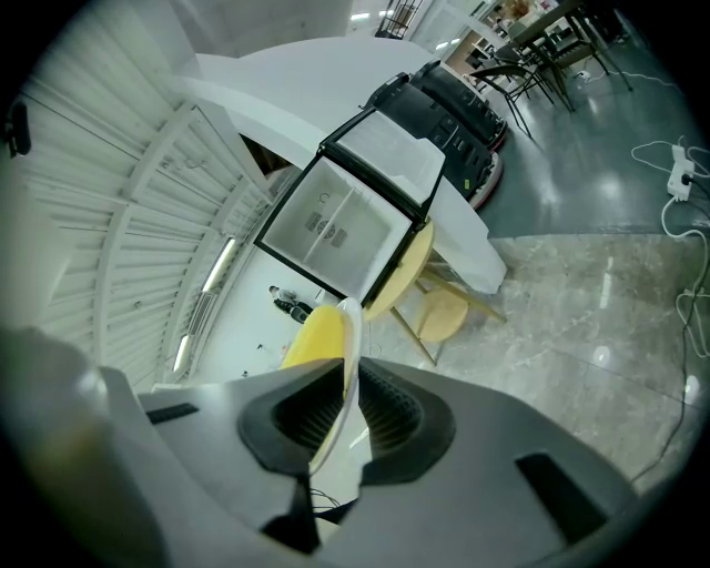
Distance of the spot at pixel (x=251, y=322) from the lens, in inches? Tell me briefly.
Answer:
The spot at pixel (x=251, y=322) lies at roughly 146.2in from the camera.
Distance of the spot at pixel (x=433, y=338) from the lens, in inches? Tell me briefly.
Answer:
The spot at pixel (x=433, y=338) lies at roughly 32.4in from the camera.
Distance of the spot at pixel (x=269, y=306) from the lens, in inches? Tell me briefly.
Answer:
The spot at pixel (x=269, y=306) lies at roughly 147.1in from the camera.
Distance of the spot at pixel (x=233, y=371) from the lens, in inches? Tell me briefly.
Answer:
The spot at pixel (x=233, y=371) lies at roughly 145.8in from the camera.
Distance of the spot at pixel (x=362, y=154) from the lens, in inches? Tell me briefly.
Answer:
The spot at pixel (x=362, y=154) lies at roughly 20.2in from the camera.
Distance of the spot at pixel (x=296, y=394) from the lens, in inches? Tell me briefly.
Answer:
The spot at pixel (x=296, y=394) lies at roughly 2.5in from the camera.
